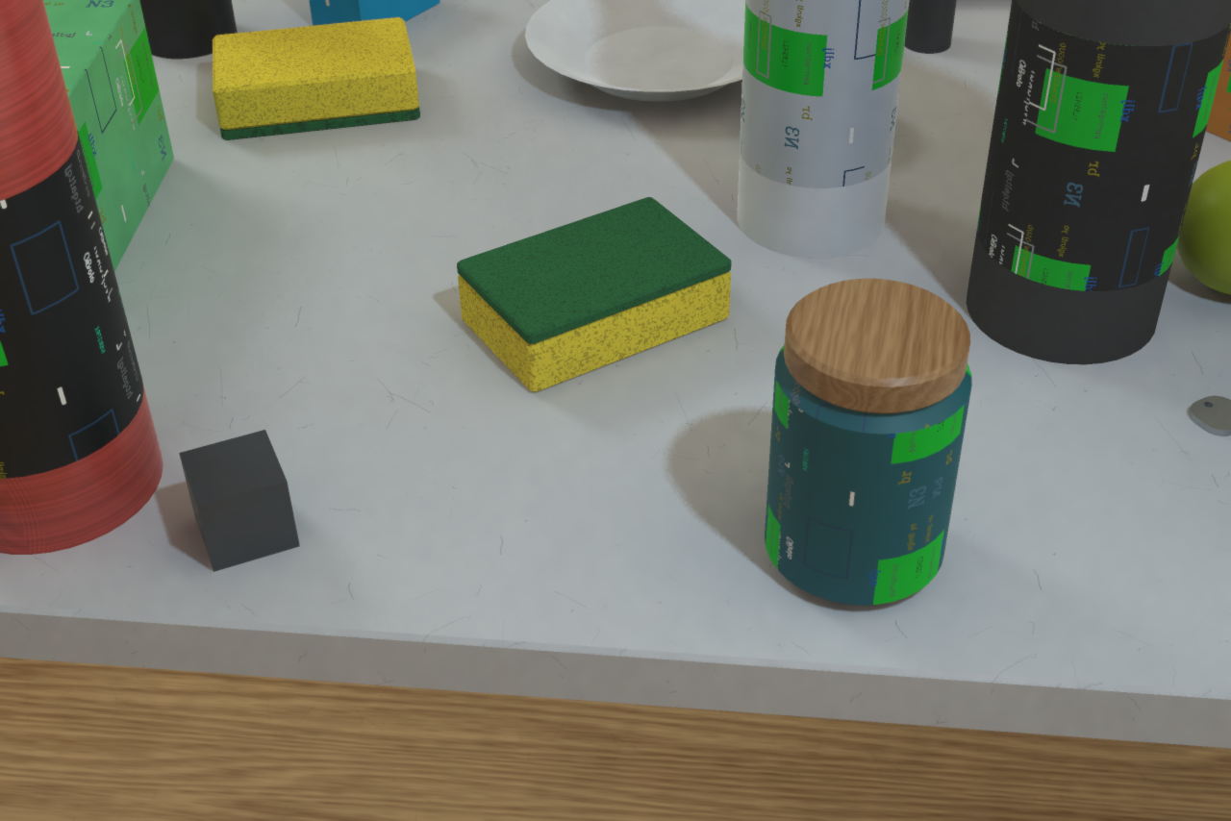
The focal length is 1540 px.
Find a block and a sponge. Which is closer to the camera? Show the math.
Block: at (239, 500), depth ≈ 58.5 cm
Sponge: at (593, 291), depth ≈ 68.9 cm
Comparison: 58.5 < 68.9
Closer: block
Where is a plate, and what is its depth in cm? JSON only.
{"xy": [642, 45], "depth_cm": 95.0}
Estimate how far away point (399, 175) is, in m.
0.84
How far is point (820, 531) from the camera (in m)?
0.56
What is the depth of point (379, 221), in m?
0.80
